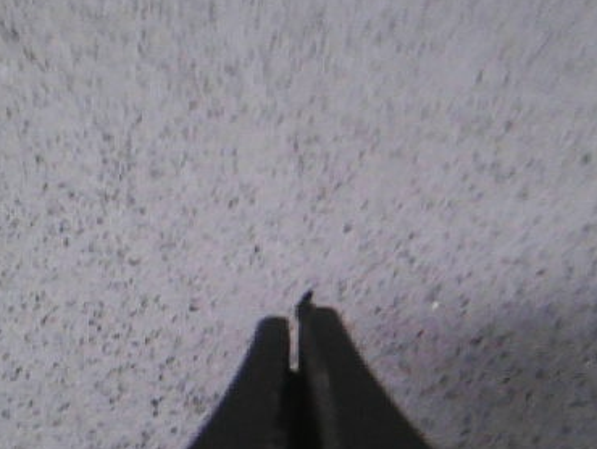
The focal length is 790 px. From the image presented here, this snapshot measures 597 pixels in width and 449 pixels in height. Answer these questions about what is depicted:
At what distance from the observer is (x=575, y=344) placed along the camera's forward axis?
0.799ft

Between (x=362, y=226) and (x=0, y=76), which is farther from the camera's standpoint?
(x=0, y=76)

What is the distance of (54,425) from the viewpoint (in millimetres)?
241

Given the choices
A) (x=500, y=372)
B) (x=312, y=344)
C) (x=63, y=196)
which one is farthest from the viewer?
(x=63, y=196)

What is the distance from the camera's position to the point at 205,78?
0.285 meters

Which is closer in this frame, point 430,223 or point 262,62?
point 430,223

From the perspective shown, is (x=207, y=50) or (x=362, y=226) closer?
(x=362, y=226)

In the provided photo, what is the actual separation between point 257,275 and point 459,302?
6.4 cm

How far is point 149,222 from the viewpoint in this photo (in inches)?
10.41

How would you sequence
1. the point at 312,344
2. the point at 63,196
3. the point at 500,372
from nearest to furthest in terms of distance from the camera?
the point at 312,344 < the point at 500,372 < the point at 63,196

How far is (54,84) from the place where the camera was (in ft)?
0.941

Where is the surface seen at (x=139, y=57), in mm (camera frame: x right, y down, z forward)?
(-59, -62, 290)

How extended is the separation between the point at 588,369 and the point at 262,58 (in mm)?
149

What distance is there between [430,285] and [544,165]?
57 mm

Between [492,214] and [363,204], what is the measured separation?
4.2 centimetres

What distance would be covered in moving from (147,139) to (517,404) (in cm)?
14.7

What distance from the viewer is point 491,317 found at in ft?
0.812

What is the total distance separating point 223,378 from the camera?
0.801 ft

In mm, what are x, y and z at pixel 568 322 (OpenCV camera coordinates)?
(82, 29, 246)

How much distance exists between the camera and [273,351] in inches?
4.01

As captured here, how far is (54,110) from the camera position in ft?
0.927

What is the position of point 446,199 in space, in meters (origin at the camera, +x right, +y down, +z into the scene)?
(0.049, -0.008, 0.263)

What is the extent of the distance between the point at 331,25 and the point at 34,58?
111 millimetres
